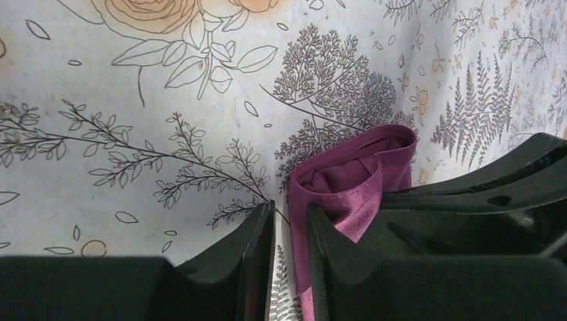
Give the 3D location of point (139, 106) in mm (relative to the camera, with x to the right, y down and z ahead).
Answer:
(-48, -18, 111)

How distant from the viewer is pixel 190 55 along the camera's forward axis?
118 mm

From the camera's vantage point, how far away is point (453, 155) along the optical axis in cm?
26.2

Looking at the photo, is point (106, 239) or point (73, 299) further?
point (106, 239)

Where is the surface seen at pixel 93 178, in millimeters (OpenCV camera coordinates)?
(-61, 6, 106)

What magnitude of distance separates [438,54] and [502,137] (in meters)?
0.163

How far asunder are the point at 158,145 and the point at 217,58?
0.039 m

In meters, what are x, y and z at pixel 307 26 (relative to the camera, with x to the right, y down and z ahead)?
(0.011, -0.059, 0.146)

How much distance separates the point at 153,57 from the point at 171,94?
0.044ft

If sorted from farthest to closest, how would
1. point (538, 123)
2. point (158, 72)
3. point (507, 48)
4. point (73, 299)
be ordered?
point (538, 123)
point (507, 48)
point (158, 72)
point (73, 299)

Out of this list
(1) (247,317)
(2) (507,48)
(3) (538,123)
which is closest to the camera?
(1) (247,317)

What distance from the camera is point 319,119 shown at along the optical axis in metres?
0.162

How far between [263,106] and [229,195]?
0.040 metres

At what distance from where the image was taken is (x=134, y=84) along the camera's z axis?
108 millimetres

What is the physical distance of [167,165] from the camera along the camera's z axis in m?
0.120

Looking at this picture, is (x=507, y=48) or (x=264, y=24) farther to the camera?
(x=507, y=48)

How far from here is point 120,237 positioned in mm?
115

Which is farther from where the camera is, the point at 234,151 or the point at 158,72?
the point at 234,151

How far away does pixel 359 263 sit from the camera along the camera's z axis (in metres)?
0.077

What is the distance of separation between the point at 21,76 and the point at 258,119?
7.9cm

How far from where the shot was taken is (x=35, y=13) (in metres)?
0.090

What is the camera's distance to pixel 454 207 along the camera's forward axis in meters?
0.138

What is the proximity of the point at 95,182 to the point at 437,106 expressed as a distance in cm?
21.5
